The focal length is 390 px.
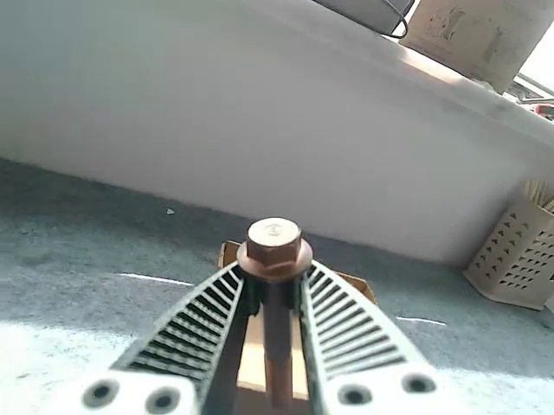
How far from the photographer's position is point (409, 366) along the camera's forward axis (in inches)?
3.01

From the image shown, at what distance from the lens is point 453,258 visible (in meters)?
0.652

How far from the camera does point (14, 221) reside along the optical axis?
0.371 m

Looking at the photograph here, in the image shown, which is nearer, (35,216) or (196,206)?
(35,216)

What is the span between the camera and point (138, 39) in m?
0.393

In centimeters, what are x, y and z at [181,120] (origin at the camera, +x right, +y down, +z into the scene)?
(-10.8, -9.9, 44.3)

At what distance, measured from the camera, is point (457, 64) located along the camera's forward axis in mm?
515

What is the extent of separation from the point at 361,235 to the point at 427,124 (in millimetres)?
182

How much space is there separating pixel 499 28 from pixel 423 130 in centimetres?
15.8

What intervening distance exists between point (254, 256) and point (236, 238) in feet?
1.272

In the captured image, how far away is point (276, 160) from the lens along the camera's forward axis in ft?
1.623

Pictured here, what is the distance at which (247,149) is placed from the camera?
1.570 feet

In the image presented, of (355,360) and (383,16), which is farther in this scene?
(383,16)

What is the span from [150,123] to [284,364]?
0.369 metres

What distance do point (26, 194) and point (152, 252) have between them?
15.1cm

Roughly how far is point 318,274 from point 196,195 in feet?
1.321

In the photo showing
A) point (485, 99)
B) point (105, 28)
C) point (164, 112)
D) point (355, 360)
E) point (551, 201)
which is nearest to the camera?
point (355, 360)

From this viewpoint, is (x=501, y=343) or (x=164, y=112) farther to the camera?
(x=501, y=343)

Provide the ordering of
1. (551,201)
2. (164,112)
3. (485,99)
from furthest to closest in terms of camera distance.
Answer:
(551,201), (485,99), (164,112)

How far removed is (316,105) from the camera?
1.540 feet

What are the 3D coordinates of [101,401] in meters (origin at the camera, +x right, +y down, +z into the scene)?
(-0.032, 0.035, 0.071)

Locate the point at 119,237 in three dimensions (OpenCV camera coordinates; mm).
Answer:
(-164, 31, 410)

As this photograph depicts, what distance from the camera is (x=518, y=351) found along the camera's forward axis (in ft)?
1.664
